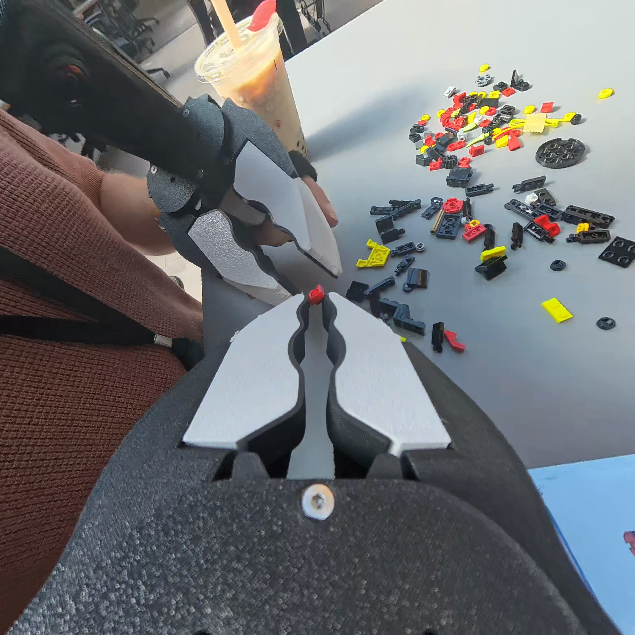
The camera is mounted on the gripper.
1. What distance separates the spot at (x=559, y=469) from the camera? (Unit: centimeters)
about 14.7 centimeters
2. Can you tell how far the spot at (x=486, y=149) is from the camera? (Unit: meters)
about 0.260 meters
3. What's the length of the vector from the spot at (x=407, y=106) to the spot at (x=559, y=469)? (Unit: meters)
about 0.390 meters
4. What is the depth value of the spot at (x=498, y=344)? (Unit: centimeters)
about 18.5 centimeters
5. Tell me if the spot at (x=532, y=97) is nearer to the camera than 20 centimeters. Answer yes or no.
no
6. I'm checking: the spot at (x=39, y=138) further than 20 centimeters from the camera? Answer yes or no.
yes
